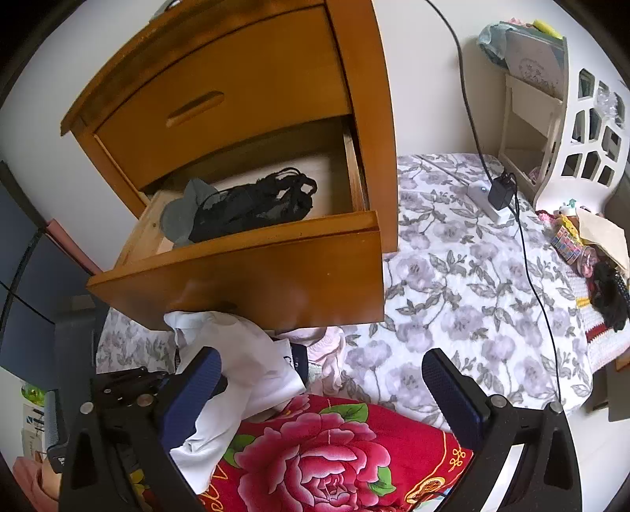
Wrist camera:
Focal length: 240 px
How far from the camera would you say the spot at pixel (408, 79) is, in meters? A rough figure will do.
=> 0.43 m
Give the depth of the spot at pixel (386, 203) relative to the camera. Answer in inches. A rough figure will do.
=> 14 in
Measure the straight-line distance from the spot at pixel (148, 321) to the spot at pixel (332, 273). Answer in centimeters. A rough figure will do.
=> 30 cm
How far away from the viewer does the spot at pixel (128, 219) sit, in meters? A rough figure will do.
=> 0.88 m
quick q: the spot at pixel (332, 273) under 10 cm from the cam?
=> no
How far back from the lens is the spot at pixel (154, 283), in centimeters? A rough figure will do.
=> 20 cm
